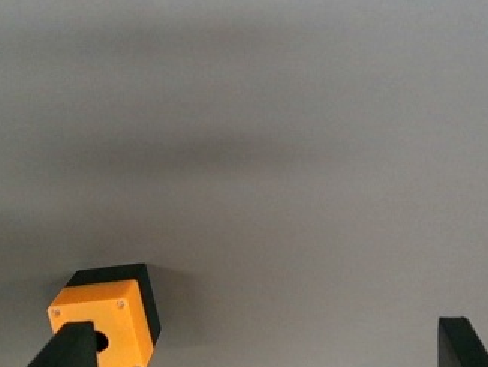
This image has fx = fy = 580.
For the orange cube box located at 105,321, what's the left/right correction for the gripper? Left by 16.0 centimetres.
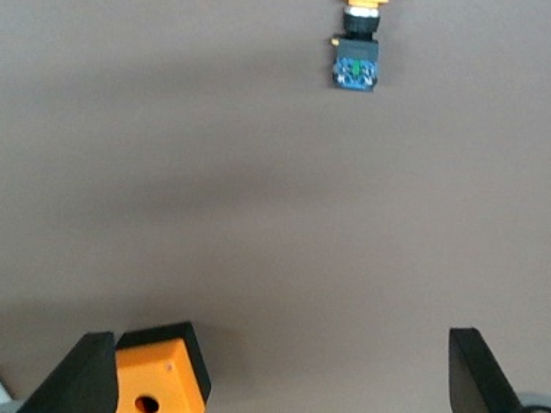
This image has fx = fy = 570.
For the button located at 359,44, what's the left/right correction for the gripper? Right by 4.5 centimetres.
